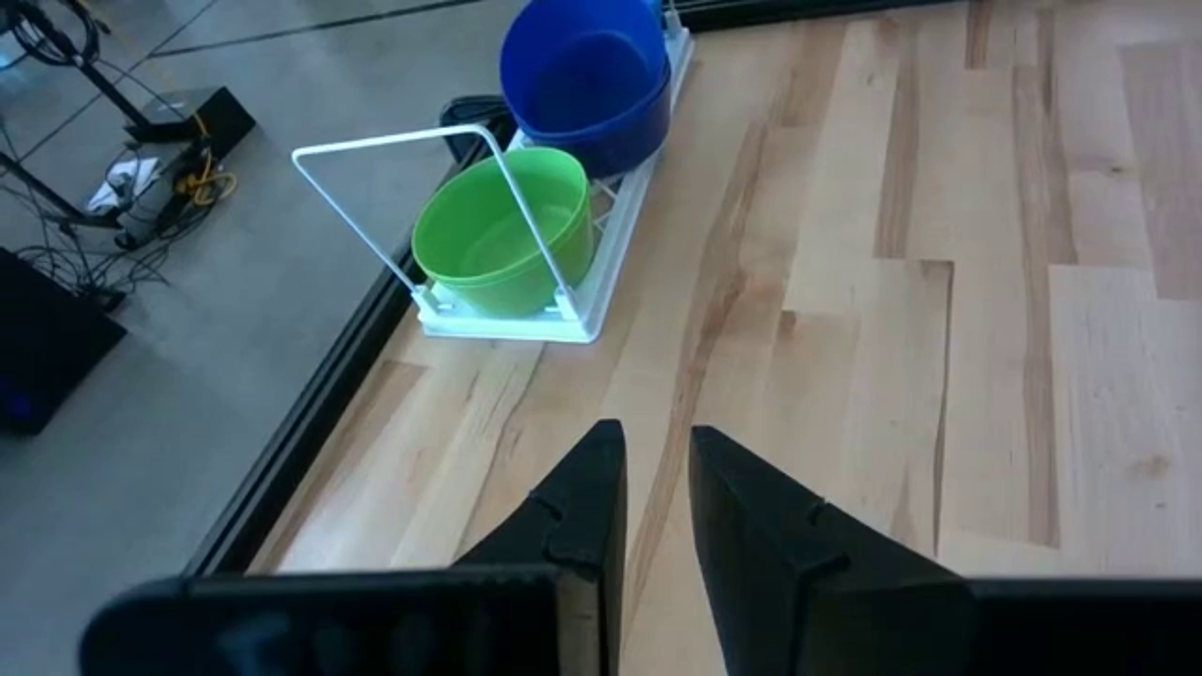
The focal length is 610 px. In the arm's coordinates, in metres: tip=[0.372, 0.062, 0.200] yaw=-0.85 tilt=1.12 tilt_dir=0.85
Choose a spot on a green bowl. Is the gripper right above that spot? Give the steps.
Green bowl: pixel (500, 237)
Where the gripper would land: below the image
Gap right in the image ≈ -0.134 m
Gap up in the image ≈ 0.302 m
Image right, in the arm's axes = (cos(yaw), sin(yaw)) = (cos(-0.85), sin(-0.85)) = (0.660, -0.751)
Image up, in the arm's axes = (-sin(yaw), cos(yaw)) = (0.751, 0.660)
Move = gap right × image right + gap up × image up = -0.134 × (0.660, -0.751) + 0.302 × (0.751, 0.660) = (0.138, 0.300) m
New position = tip + move = (0.372, 0.062) + (0.138, 0.300) = (0.510, 0.362) m
Length of the move = √(0.138² + 0.300²) = 0.330 m
Lined up (within 0.02 m)? 0.330 ≥ 0.02, so no
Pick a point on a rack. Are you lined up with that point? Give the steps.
Rack: pixel (577, 323)
Where the gripper would land: below the image
Gap right in the image ≈ -0.074 m
Gap up in the image ≈ 0.206 m
Image right, in the arm's axes = (cos(yaw), sin(yaw)) = (cos(-0.85), sin(-0.85)) = (0.660, -0.751)
Image up, in the arm's axes = (-sin(yaw), cos(yaw)) = (0.751, 0.660)
Move = gap right × image right + gap up × image up = -0.074 × (0.660, -0.751) + 0.206 × (0.751, 0.660) = (0.106, 0.192) m
New position = tip + move = (0.372, 0.062) + (0.106, 0.192) = (0.478, 0.254) m
Length of the move = √(0.106² + 0.192²) = 0.219 m
Lined up (within 0.02 m)? 0.219 ≥ 0.02, so no
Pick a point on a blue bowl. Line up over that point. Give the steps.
Blue bowl: pixel (586, 85)
Where the gripper would land: below the image
Gap right in the image ≈ -0.058 m
Gap up in the image ≈ 0.428 m
Image right, in the arm's axes = (cos(yaw), sin(yaw)) = (cos(-0.85), sin(-0.85)) = (0.660, -0.751)
Image up, in the arm's axes = (-sin(yaw), cos(yaw)) = (0.751, 0.660)
Move = gap right × image right + gap up × image up = -0.058 × (0.660, -0.751) + 0.428 × (0.751, 0.660) = (0.283, 0.326) m
New position = tip + move = (0.372, 0.062) + (0.283, 0.326) = (0.655, 0.388) m
Length of the move = √(0.283² + 0.326²) = 0.432 m
Lined up already (within 0.02 m)? 0.432 ≥ 0.02, so no
